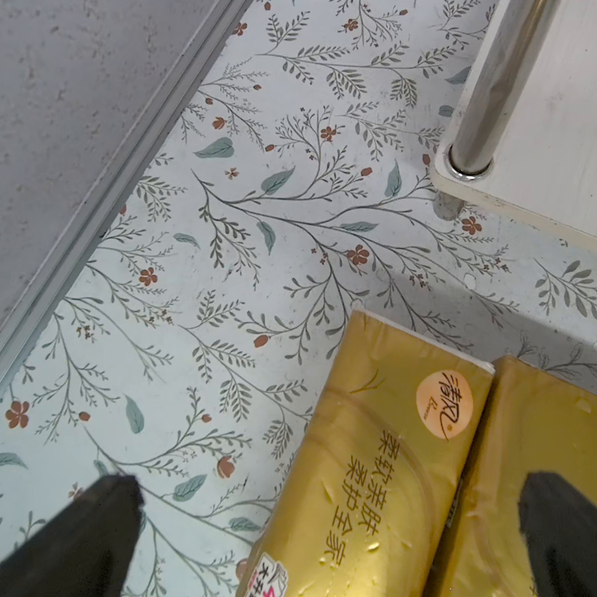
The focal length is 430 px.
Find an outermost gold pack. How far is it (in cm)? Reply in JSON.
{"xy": [342, 553], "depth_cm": 19.5}
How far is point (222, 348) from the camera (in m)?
0.307
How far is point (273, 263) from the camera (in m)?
0.325
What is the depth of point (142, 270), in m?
0.328
